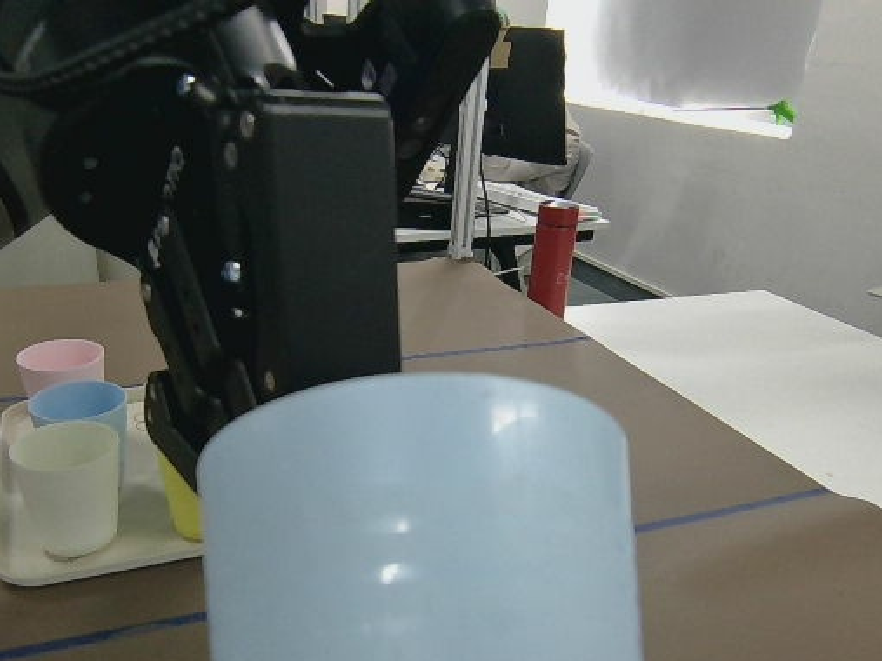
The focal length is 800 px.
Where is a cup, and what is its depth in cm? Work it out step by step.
Pixel: (65, 461)
Edges: (57, 424), (92, 550)
Apparent size = √((92 - 57)² + (550 - 424)²) = 131 px
True size ≈ 9.9 cm
Distance from the camera = focal length × true size / apparent size = 800 × 9.9 / 131 = 60.5 cm
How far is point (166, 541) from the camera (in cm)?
63.2
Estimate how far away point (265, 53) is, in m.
0.209
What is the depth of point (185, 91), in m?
0.204
